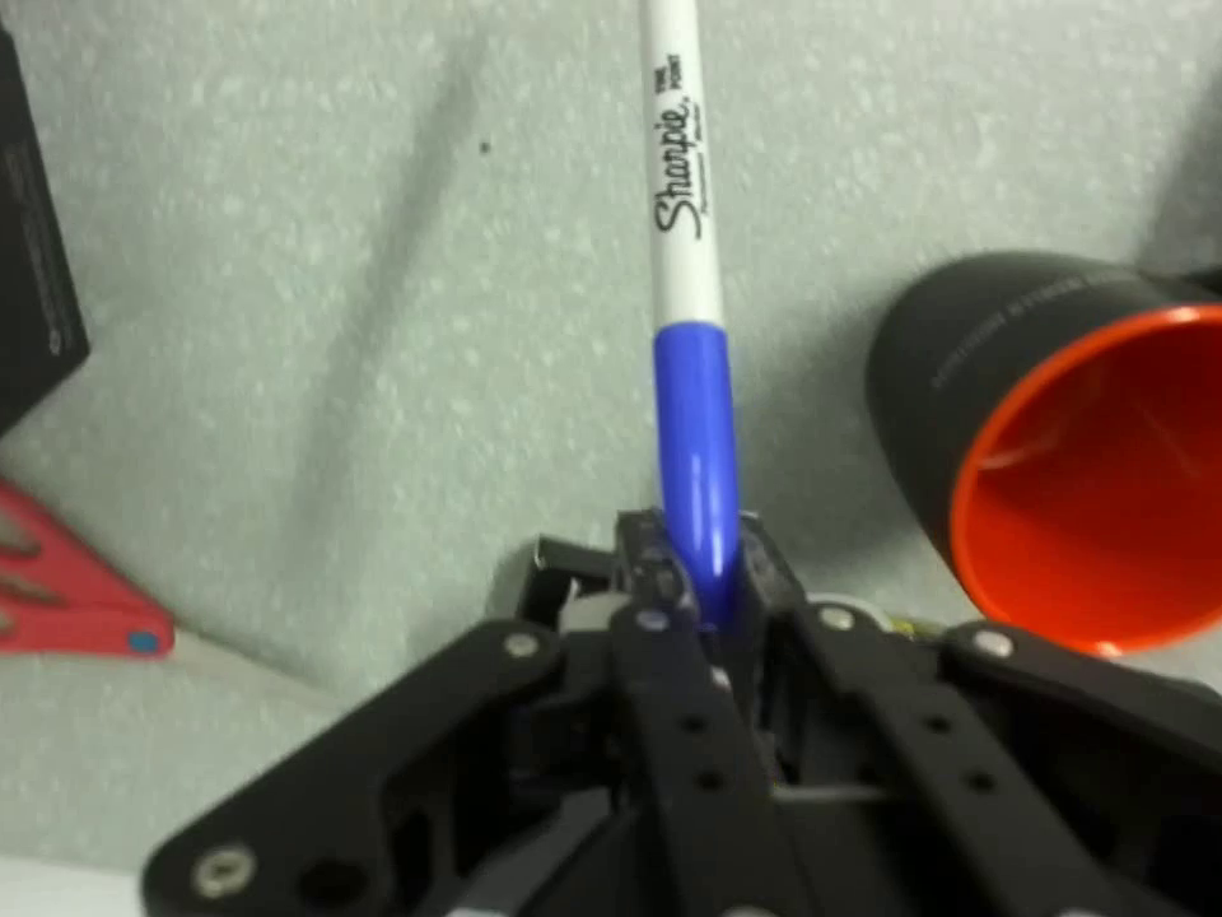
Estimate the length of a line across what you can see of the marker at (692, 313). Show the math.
Physical span: about 1.2 cm
Edge pixels: (656, 315), (722, 312)
Span in the image = sqrt((722 - 656)^2 + (315 - 312)^2) = 66 px
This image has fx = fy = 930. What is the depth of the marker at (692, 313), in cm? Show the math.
Depth = focal length * physical span / span in the image = 930 * 1.2 / 66 = 16.9 cm
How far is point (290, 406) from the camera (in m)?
0.30
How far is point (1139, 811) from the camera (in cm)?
10.3
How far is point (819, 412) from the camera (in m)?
0.30
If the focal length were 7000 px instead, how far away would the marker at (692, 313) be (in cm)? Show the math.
Depth = focal length * physical span / span in the image = 7000 * 1.2 / 66 = 127.3 cm
